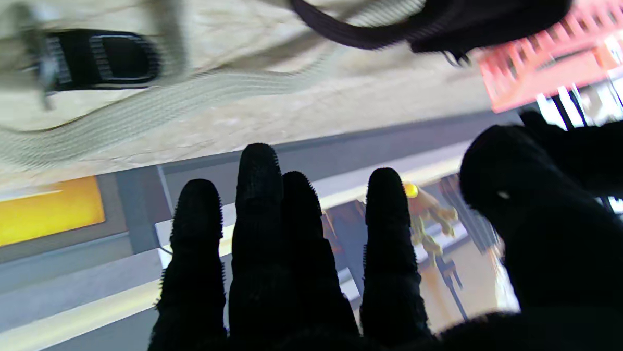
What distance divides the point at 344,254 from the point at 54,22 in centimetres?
42.7

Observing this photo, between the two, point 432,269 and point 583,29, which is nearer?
point 583,29

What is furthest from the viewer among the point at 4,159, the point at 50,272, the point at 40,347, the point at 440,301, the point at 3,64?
the point at 440,301

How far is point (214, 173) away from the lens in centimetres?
44.2

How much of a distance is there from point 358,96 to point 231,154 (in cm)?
22.0

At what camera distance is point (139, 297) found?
13.23 inches

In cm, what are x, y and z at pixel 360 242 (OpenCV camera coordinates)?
(8.4, 11.6, 49.0)

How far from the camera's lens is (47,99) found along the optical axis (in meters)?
0.203

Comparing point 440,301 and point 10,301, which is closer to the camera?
point 10,301

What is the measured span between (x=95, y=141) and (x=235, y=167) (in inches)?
8.30

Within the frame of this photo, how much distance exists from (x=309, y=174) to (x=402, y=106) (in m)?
0.223

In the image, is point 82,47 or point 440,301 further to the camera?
point 440,301

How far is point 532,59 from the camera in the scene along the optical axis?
366 millimetres

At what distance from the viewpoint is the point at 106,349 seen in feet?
0.997

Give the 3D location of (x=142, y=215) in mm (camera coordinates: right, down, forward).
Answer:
(-223, 53, 375)

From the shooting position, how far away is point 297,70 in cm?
28.4

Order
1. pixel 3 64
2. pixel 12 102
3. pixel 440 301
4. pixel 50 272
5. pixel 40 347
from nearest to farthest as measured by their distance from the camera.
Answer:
pixel 3 64 → pixel 12 102 → pixel 40 347 → pixel 50 272 → pixel 440 301

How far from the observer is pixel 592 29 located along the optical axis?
34.0cm

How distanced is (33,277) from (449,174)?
0.737 m

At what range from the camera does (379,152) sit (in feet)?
2.006

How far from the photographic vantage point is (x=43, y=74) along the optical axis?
0.165m

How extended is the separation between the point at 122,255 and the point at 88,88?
0.244 metres

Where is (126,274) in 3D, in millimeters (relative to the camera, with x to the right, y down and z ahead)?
(-222, 119, 340)
